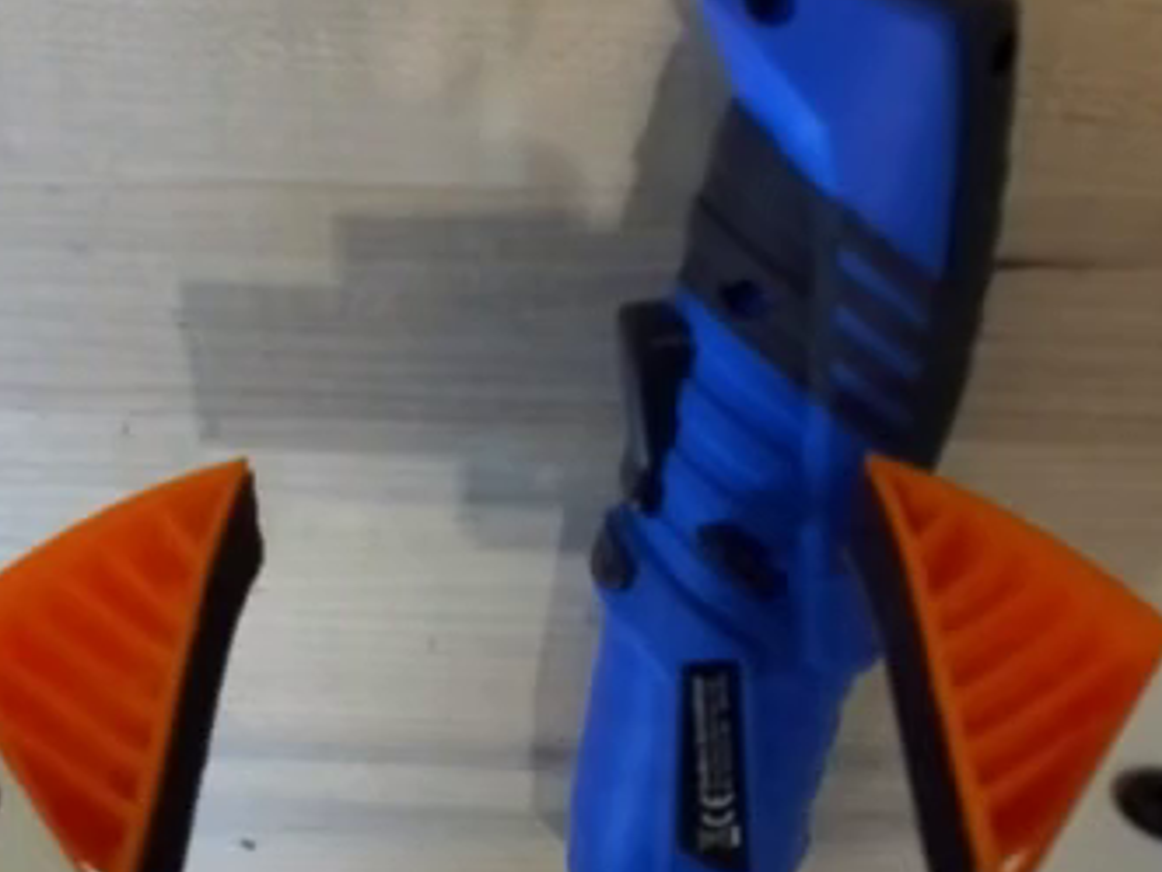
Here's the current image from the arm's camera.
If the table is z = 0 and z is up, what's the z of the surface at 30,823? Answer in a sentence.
Its height is 5.9 inches.
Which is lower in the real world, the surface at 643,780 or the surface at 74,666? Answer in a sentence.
The surface at 643,780 is lower.
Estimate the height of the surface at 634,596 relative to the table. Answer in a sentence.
Its height is 1.3 inches.
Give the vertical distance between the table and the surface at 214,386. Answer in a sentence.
It's 0.0 inches up.
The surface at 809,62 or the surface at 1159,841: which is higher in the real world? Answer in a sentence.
The surface at 1159,841 is higher.
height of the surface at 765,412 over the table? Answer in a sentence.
Its height is 1.4 inches.
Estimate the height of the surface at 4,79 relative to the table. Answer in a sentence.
Its height is 0.0 inches.
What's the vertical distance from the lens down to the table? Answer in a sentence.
The camera is at 8.4 inches.
